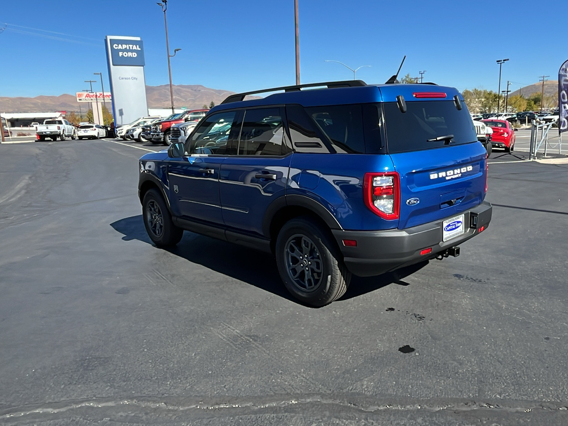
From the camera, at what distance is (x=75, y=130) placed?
155ft

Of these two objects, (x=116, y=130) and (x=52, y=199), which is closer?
(x=52, y=199)

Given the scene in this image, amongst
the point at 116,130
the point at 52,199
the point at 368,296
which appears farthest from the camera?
the point at 116,130

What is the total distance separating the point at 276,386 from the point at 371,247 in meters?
1.30

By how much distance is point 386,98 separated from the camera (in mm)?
3760

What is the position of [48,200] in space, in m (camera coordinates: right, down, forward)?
(-5.00, -0.27, 10.45)

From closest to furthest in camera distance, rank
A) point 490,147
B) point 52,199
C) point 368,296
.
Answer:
point 368,296
point 490,147
point 52,199

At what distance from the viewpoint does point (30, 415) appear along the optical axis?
9.56ft

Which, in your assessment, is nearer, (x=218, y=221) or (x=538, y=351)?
(x=538, y=351)

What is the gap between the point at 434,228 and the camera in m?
3.90

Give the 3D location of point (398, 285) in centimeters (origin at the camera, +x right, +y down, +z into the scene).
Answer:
(115, 73, 472)

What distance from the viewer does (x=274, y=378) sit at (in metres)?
3.15

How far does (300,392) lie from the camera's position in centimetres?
297

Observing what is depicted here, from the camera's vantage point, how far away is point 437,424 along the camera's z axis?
2.59 m

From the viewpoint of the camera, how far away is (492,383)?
115 inches

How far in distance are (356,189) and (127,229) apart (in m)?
4.91

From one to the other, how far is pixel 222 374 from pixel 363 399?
3.20 feet

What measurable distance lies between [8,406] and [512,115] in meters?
61.0

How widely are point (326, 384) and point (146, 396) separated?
3.75ft

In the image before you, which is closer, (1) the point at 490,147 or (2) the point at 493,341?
(2) the point at 493,341

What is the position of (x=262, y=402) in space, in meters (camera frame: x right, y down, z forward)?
(-0.13, 1.15, 2.90)

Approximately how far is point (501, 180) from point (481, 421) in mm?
9951

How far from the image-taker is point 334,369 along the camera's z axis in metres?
3.20
